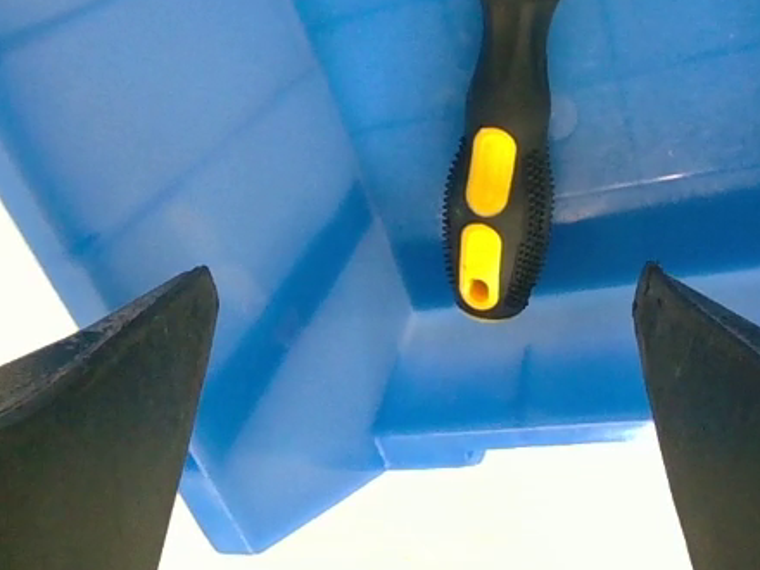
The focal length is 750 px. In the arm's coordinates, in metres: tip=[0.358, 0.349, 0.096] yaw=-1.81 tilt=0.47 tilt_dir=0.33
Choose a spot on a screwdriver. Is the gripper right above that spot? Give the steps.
Screwdriver: at (496, 177)
Going straight down, the gripper lands at: (480, 166)
Gap right in the image ≈ 0.005 m
Gap up in the image ≈ -0.002 m
Image right, in the arm's axes = (cos(yaw), sin(yaw)) = (cos(-1.81), sin(-1.81)) = (-0.237, -0.972)
Image up, in the arm's axes = (-sin(yaw), cos(yaw)) = (0.972, -0.237)
Move = gap right * image right + gap up * image up = 0.005 * (-0.237, -0.972) + (-0.002) * (0.972, -0.237) = (-0.003, -0.004) m
Target = tip + move = (0.358, 0.349) + (-0.003, -0.004) = (0.355, 0.345) m
Length of the move = sqrt((-0.003)^2 + (-0.004)^2) = 0.005 m
Lined up (within 0.02 m)? 0.005 < 0.02, so yes
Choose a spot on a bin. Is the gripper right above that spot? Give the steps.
Bin: at (125, 47)
Going straight down, the gripper lands at: (480, 166)
Gap right in the image ≈ -0.064 m
Gap up in the image ≈ 0.042 m
Image right, in the arm's axes = (cos(yaw), sin(yaw)) = (cos(-1.81), sin(-1.81)) = (-0.237, -0.972)
Image up, in the arm's axes = (-sin(yaw), cos(yaw)) = (0.972, -0.237)
Move = gap right * image right + gap up * image up = -0.064 * (-0.237, -0.972) + 0.042 * (0.972, -0.237) = (0.056, 0.052) m
Target = tip + move = (0.358, 0.349) + (0.056, 0.052) = (0.414, 0.401) m
Length of the move = sqrt(0.056^2 + 0.052^2) = 0.076 m
Lined up (within 0.02 m)? 0.076 >= 0.02, so no
